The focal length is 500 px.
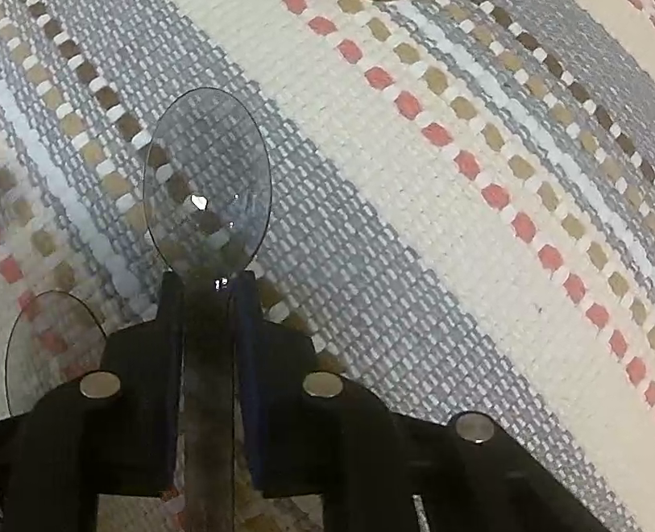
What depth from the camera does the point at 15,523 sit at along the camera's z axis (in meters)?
0.05

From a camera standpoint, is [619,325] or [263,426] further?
[619,325]

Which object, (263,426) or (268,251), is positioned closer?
(263,426)

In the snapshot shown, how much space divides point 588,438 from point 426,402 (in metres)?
0.06

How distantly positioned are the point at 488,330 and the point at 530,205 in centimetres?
4.0

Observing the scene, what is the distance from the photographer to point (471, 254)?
142 mm

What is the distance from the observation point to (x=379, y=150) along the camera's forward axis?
14.3 centimetres

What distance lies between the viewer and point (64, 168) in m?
0.13

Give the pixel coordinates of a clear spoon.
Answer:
[209,180]

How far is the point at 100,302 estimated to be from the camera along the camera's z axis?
128 mm

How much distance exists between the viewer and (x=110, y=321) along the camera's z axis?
0.13 m

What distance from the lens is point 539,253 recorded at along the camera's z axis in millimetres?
144

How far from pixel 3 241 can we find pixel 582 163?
0.19 meters

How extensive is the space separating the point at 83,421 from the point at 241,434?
64mm

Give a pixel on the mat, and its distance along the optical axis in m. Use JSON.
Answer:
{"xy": [495, 172], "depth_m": 0.147}

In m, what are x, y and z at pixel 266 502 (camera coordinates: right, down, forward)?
(-0.013, 0.065, 0.125)

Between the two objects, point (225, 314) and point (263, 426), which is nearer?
point (263, 426)

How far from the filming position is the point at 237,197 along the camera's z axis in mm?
137

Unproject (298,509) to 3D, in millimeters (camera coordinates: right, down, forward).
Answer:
(-4, 67, 126)
